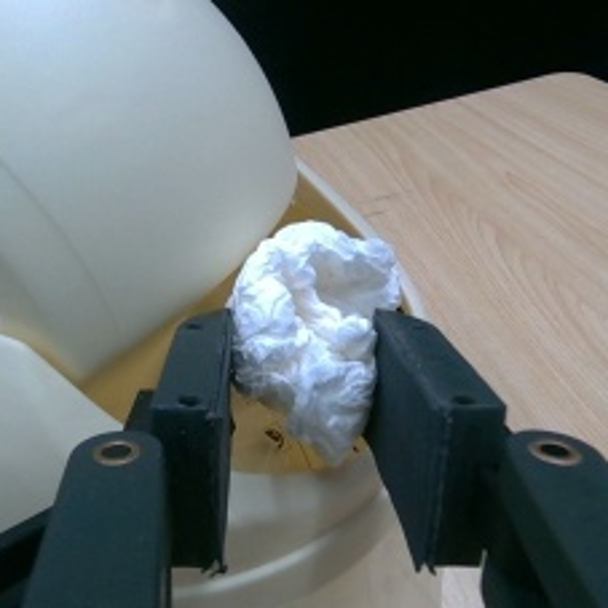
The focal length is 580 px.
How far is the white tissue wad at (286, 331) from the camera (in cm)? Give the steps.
Actual size ≈ 2.3 cm
Edges: (233, 317), (373, 355)
Size in pixels = sqrt((373 - 233)^2 + (355 - 317)^2) = 145 px
Distance from the camera = focal length * actual size / size in pixels = 580 * 2.3 / 145 = 9.2 cm
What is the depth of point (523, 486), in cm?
6.1
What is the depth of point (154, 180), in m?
0.111
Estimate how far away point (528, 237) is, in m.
0.396
